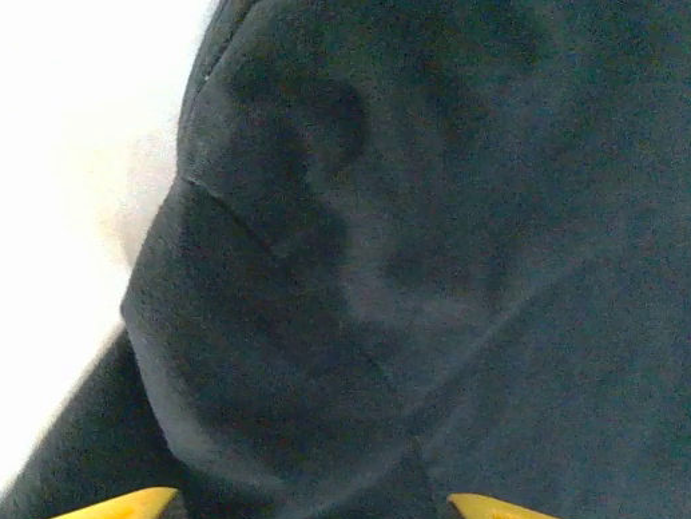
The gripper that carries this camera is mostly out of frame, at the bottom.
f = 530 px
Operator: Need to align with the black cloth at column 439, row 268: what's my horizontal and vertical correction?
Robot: 40 mm to the right and 14 mm up.
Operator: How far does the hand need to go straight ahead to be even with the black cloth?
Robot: I'd say 91 mm.
